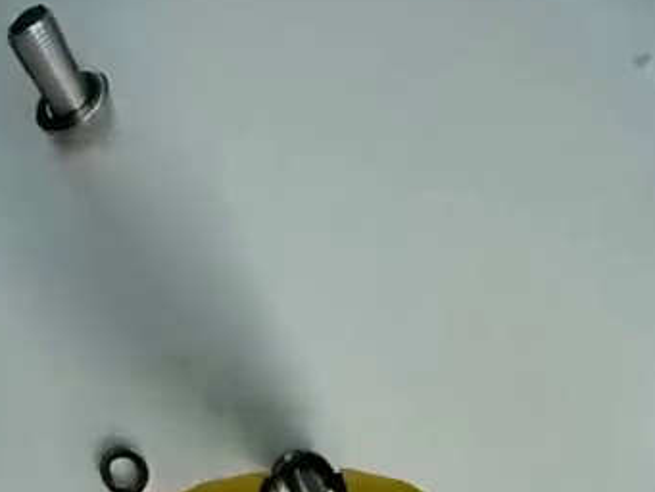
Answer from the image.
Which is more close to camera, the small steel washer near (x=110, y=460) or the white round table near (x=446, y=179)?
The small steel washer.
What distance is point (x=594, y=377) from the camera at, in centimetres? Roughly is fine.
15 centimetres.
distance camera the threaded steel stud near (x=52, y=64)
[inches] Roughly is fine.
5 inches.
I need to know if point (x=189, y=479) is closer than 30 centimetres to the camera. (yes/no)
Yes.
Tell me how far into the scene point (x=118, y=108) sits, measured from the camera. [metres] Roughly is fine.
0.16 metres.
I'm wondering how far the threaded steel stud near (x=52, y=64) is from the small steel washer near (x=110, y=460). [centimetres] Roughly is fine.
15 centimetres.
